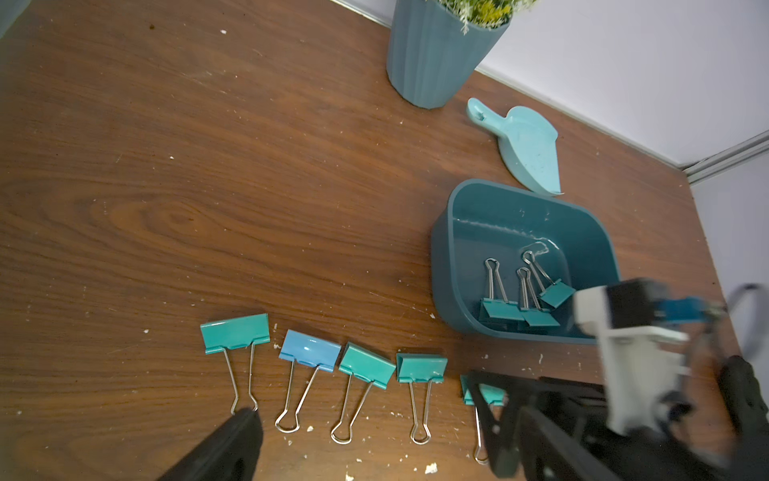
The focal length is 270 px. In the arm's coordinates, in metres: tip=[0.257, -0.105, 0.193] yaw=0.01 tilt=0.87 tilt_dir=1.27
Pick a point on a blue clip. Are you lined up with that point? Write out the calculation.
Blue clip: at (305, 349)
Going straight down, the gripper lands at: (317, 378)
Gap right in the image: about -0.014 m
Gap up in the image: about 0.023 m
Image right, in the arm's axes = (cos(yaw), sin(yaw)) = (cos(0.01), sin(0.01)) = (1.000, 0.010)
Image up, in the arm's axes = (-sin(yaw), cos(yaw)) = (-0.010, 1.000)
Move = gap right * image right + gap up * image up = -0.014 * (1.000, 0.010) + 0.023 * (-0.010, 1.000) = (-0.014, 0.023) m
Target = tip + move = (0.257, -0.105) + (-0.014, 0.023) = (0.243, -0.082) m
Distance to move = sqrt((-0.014)^2 + 0.023^2) = 0.027 m
Lined up (within 0.02 m)? 0.027 >= 0.02, so no
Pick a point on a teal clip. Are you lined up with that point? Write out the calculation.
Teal clip: at (361, 364)
Going straight down, the gripper lands at: (317, 378)
Gap right in the image: about 0.040 m
Gap up in the image: about 0.011 m
Image right, in the arm's axes = (cos(yaw), sin(yaw)) = (cos(0.01), sin(0.01)) = (1.000, 0.010)
Image up, in the arm's axes = (-sin(yaw), cos(yaw)) = (-0.010, 1.000)
Move = gap right * image right + gap up * image up = 0.040 * (1.000, 0.010) + 0.011 * (-0.010, 1.000) = (0.040, 0.011) m
Target = tip + move = (0.257, -0.105) + (0.040, 0.011) = (0.297, -0.094) m
Distance to move = sqrt(0.040^2 + 0.011^2) = 0.041 m
Lined up (within 0.02 m)? 0.041 >= 0.02, so no
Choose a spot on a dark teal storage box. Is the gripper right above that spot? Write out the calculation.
Dark teal storage box: at (495, 221)
Going straight down, the gripper lands at: (317, 378)
Gap right in the image: about 0.222 m
Gap up in the image: about 0.182 m
Image right, in the arm's axes = (cos(yaw), sin(yaw)) = (cos(0.01), sin(0.01)) = (1.000, 0.010)
Image up, in the arm's axes = (-sin(yaw), cos(yaw)) = (-0.010, 1.000)
Move = gap right * image right + gap up * image up = 0.222 * (1.000, 0.010) + 0.182 * (-0.010, 1.000) = (0.220, 0.184) m
Target = tip + move = (0.257, -0.105) + (0.220, 0.184) = (0.477, 0.079) m
Distance to move = sqrt(0.220^2 + 0.184^2) = 0.287 m
Lined up (within 0.02 m)? 0.287 >= 0.02, so no
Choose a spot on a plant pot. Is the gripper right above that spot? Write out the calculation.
Plant pot: at (433, 55)
Going straight down, the gripper lands at: (317, 378)
Gap right in the image: about 0.098 m
Gap up in the image: about 0.337 m
Image right, in the arm's axes = (cos(yaw), sin(yaw)) = (cos(0.01), sin(0.01)) = (1.000, 0.010)
Image up, in the arm's axes = (-sin(yaw), cos(yaw)) = (-0.010, 1.000)
Move = gap right * image right + gap up * image up = 0.098 * (1.000, 0.010) + 0.337 * (-0.010, 1.000) = (0.095, 0.338) m
Target = tip + move = (0.257, -0.105) + (0.095, 0.338) = (0.352, 0.233) m
Distance to move = sqrt(0.095^2 + 0.338^2) = 0.351 m
Lined up (within 0.02 m)? 0.351 >= 0.02, so no
